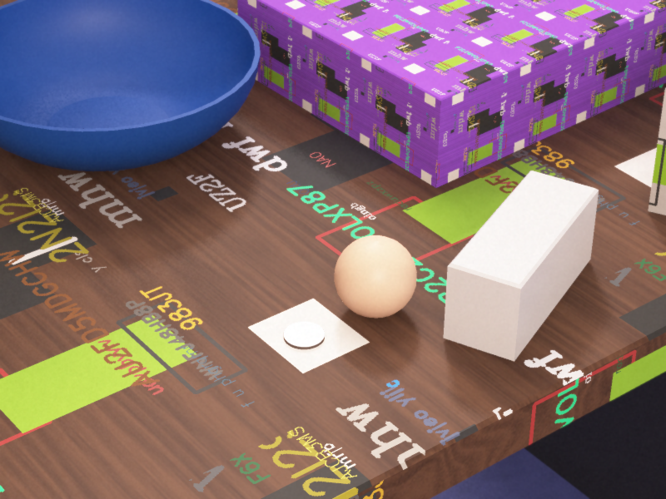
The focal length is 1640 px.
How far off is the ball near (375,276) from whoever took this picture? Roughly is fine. Estimated at 769 mm.
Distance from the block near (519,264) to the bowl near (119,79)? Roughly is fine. Just about 328 mm.
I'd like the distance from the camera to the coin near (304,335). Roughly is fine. I'd estimate 779 mm.
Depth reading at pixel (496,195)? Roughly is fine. 888 mm from the camera.
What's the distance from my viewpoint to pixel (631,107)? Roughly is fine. About 971 mm from the camera.
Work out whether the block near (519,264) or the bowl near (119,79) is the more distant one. The bowl is further away.
